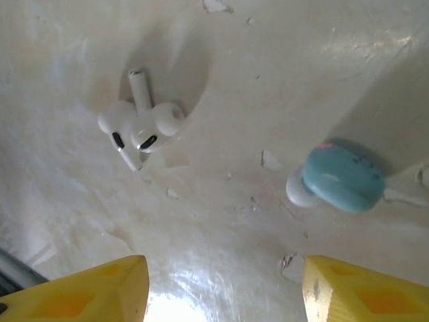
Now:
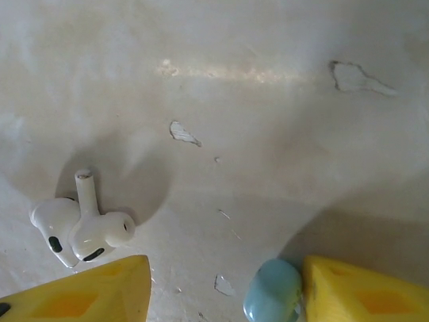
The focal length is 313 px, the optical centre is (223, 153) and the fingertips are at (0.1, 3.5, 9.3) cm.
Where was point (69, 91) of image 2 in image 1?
out of view
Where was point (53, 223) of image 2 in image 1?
[115, 121]
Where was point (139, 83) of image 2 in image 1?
out of view
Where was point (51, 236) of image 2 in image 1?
[114, 132]
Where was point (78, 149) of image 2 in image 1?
[131, 53]
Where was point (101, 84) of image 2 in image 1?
out of view
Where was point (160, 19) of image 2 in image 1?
out of view
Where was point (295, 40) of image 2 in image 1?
out of view
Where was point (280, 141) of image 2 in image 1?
out of view
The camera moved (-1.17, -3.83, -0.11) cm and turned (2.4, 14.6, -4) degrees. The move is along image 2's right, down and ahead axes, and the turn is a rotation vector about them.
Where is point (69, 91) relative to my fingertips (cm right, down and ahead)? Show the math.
In image 1: out of view, so can't triangulate
Depth ≈ 11.4 cm
Right of the camera = (x - centre x) · depth / focal length = (69 - 223) · 11.4 / 313 = -5.6 cm
Down from the camera = (y - centre y) · depth / focal length = (91 - 153) · 11.4 / 313 = -2.3 cm
Offset = (right, down, depth) - fingertips = (-5.6, -2.3, 11.4) - (0.1, 3.5, 9.3) = (-5.7, -5.8, 2.1) cm
Between the fingers? no
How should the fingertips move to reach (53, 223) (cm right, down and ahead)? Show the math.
In image 1: (115, 121)
Lens distortion: small
Without the rotation = (115, 121) rotated by (-2.4, -14.6, 4) degrees = (18, 119)
Parallax in y = 119 - 223 = -104 px
Pixels from centre = 119 - 153 = -34 px
Depth = (focal length · move down - pixels from centre · move ahead) / parallax = (313 · (-3.83) - (-34) · (-0.11)) / (-104) = (-1198.79 - 3.74) / (-104) = -1202.53 / (-104) = 11.6 cm
Right of the camera = (x - centre x) · depth / focal length = (53 - 223) · 11.6 / 313 = -6.3 cm
Down from the camera = (y - centre y) · depth / focal length = (223 - 153) · 11.6 / 313 = 2.6 cm
Offset = (right, down, depth) - fingertips = (-6.3, 2.6, 11.6) - (0.1, 3.5, 9.3) = (-6.4, -0.9, 2.3) cm
Between the fingers? no
